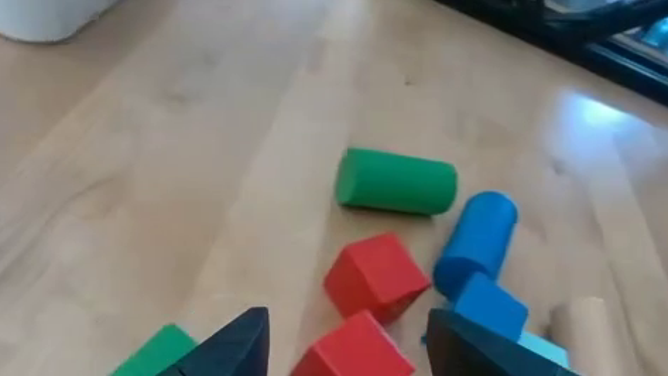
Which way does the blue cylinder located at (473, 253) slide in the picture if it's pulled toward the red block located at (353, 366), left or right? left
If the robot pushed the blue cylinder located at (473, 253) sideways toward the red block located at (353, 366), would it push to the left or right, as seen by the camera? left
